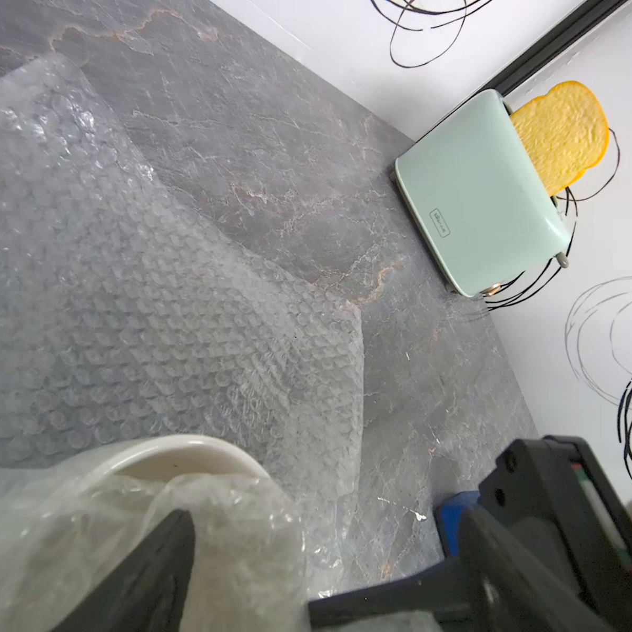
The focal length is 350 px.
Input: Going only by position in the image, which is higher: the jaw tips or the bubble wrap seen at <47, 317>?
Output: the bubble wrap seen at <47, 317>
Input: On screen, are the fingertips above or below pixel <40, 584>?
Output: above
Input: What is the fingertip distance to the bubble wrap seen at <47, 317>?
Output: approx. 159 millimetres
